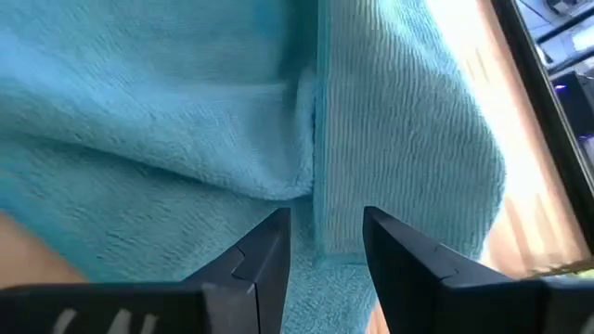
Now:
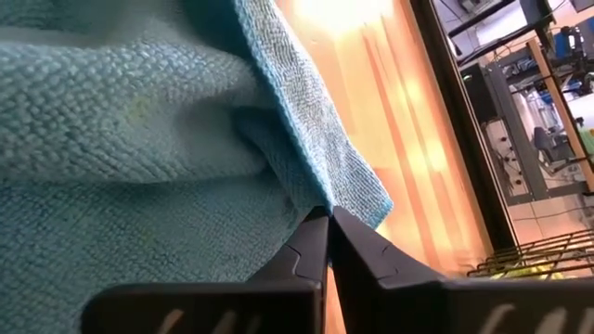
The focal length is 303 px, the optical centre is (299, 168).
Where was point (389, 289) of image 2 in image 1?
on the gripper
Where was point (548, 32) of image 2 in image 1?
out of view
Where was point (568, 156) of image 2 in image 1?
out of view
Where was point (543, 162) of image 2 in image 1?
out of view
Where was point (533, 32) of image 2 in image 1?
out of view
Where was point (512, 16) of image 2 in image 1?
out of view
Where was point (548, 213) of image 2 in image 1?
out of view
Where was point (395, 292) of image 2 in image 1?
on the gripper
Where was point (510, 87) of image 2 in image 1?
out of view
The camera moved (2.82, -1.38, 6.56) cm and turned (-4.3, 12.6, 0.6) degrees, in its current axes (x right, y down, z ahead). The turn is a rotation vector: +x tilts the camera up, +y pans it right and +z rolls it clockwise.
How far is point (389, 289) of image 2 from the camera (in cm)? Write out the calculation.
Match in image 1: it moves with the camera, so can't triangulate
Depth by eye ≈ 5.4 cm
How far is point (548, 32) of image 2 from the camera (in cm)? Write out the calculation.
Match in image 1: out of view, so can't triangulate
Depth by eye ≈ 273.6 cm
